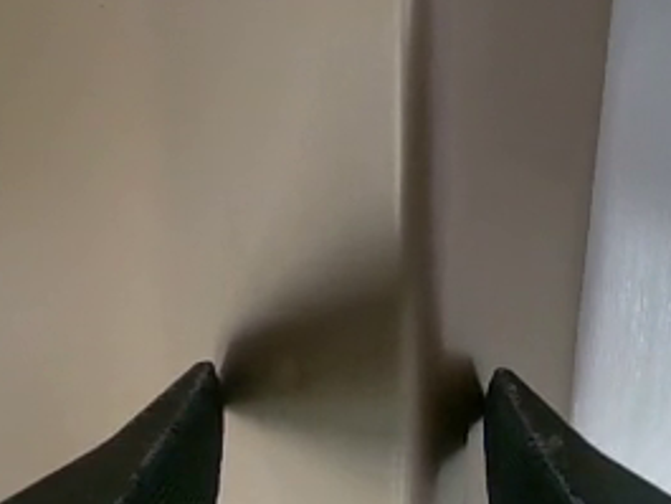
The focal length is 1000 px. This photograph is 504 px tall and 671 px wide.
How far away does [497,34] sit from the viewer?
12.4 cm

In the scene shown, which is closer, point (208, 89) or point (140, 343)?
point (208, 89)

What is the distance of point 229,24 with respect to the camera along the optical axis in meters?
0.121

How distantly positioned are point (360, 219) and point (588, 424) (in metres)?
0.091

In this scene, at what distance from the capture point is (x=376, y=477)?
0.136 meters

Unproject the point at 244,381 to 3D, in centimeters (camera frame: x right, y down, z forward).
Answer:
(-1.3, 1.9, 14.3)

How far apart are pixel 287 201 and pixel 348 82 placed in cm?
1.9

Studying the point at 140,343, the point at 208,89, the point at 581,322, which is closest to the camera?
the point at 208,89

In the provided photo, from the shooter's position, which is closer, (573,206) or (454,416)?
(454,416)

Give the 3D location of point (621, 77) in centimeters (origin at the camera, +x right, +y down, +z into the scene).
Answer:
(4.7, -2.9, 16.2)

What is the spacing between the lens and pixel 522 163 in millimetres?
140

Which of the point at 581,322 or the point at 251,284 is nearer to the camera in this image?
the point at 251,284

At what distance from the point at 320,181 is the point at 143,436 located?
0.037 meters

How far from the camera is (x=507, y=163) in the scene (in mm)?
135

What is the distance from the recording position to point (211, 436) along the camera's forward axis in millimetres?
128

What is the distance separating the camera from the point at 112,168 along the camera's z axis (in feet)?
0.466

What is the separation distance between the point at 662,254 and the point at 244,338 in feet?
0.249

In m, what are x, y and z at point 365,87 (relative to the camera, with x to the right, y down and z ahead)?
(0.004, -0.019, 0.114)

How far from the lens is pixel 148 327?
151mm

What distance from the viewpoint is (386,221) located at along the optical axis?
12.0 cm

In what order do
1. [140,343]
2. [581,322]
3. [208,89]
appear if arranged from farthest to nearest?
[581,322]
[140,343]
[208,89]

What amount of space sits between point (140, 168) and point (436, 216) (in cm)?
4.4

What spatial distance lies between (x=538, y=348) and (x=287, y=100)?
67 millimetres
